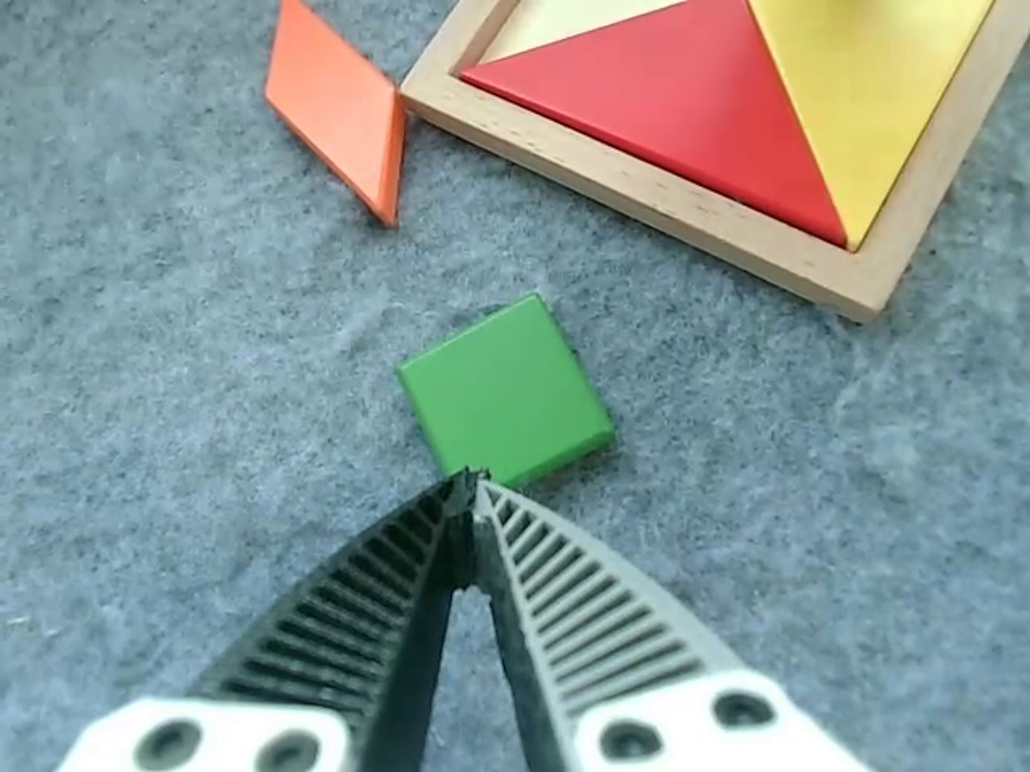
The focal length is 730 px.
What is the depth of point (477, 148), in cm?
17.9
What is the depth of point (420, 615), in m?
0.097
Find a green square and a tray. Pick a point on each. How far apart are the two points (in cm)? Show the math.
Green square: at (507, 393), depth ≈ 15.1 cm
Tray: at (644, 195), depth ≈ 16.0 cm
Offset in the image plane ≈ 5.3 cm
Depth offset = 16.0 − 15.1 = 0.9 cm
Total distance = √(offset in the image plane² + depth offset²) = √(5.3² + 0.9²) = 5.4 cm
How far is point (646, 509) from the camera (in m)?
0.149
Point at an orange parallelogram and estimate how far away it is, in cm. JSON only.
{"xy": [335, 105], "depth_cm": 17.9}
